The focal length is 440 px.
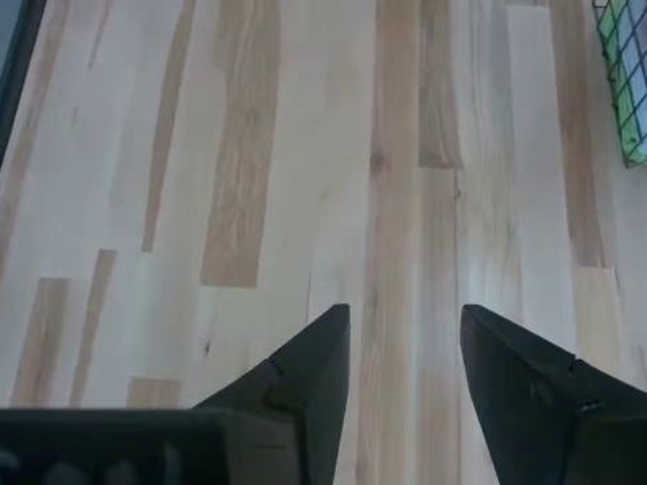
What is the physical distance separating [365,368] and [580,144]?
0.28 meters

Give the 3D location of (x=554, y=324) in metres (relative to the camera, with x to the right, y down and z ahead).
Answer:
(0.189, 0.067, 0.341)

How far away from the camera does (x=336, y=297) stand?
35.8 cm

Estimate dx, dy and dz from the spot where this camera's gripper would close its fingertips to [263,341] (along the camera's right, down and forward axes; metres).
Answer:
(-0.067, 0.059, 0.244)

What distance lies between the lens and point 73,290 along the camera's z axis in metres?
0.37

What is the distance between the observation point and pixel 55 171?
1.314 feet

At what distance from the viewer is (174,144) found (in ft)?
1.32

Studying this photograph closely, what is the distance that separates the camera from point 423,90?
1.324ft

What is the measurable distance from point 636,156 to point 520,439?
0.39 m

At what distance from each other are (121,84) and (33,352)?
0.24 meters

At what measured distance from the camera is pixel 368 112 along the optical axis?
1.314ft

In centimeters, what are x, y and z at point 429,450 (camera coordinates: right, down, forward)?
(8.0, 15.7, 32.3)

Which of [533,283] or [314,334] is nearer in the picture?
[314,334]

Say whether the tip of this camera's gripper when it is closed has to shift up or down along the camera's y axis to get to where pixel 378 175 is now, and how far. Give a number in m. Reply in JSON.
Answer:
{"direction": "up", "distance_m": 0.078}

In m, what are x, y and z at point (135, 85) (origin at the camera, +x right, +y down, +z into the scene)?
(-0.172, -0.144, 0.420)

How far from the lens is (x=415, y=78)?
0.41 metres

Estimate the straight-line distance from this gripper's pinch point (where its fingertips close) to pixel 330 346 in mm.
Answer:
34

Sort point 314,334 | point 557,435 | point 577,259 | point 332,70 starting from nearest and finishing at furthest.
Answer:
1. point 557,435
2. point 314,334
3. point 577,259
4. point 332,70

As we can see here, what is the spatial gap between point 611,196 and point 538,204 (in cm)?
6.7

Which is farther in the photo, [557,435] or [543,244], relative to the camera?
[543,244]

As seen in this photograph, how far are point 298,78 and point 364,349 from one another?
0.25 meters

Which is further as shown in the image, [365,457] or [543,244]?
[543,244]

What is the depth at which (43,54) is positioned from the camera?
43.4 cm

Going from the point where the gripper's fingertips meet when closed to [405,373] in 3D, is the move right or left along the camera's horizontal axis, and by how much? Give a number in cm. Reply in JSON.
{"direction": "right", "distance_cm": 4.4}

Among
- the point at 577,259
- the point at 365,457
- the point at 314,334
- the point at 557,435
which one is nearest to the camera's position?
the point at 557,435

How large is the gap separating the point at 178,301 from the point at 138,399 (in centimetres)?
7.9

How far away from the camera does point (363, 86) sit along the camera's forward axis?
40.8 centimetres
